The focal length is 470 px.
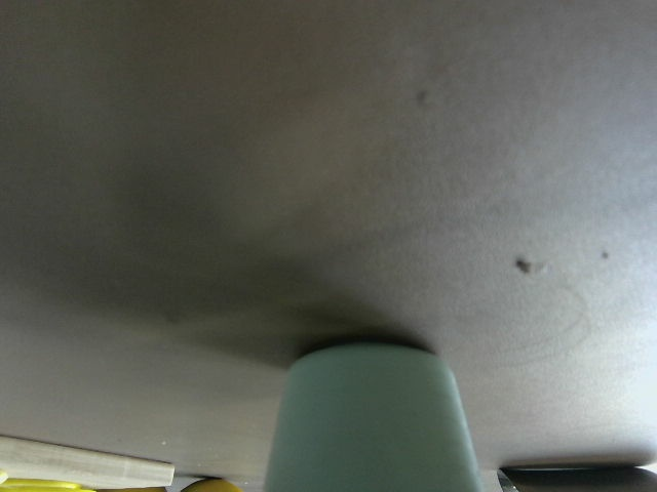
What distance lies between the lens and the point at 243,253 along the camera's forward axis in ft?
0.338

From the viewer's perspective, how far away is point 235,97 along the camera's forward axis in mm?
67

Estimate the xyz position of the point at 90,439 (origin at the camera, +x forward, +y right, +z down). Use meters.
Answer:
(0.303, -0.153, 0.125)

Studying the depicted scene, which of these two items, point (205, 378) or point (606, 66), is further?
point (205, 378)

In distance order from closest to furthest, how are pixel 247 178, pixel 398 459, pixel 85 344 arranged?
pixel 247 178, pixel 398 459, pixel 85 344

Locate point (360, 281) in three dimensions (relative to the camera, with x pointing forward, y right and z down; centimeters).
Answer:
(11.4, 0.7, 0.9)

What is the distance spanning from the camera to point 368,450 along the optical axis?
0.398ft

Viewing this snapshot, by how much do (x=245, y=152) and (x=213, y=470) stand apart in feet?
1.436

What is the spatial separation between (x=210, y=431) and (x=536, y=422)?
7.06 inches

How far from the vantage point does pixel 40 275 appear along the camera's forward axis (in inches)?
4.46

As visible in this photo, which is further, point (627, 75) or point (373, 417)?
point (373, 417)

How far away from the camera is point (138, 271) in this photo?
111 mm

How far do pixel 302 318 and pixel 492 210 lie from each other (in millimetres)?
64

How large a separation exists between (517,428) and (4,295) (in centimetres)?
24.8

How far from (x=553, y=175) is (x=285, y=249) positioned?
53mm

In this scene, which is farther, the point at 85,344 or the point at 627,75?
the point at 85,344

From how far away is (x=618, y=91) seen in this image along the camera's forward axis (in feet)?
0.212

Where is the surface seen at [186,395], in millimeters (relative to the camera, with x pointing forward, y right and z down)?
(206, -62, 65)

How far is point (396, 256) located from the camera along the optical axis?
0.340 feet

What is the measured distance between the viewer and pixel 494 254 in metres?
0.102

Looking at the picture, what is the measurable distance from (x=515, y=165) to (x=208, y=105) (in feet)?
0.162

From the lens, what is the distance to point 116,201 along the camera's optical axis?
8.8 cm

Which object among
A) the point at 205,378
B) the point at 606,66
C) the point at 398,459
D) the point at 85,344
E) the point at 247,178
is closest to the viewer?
the point at 606,66
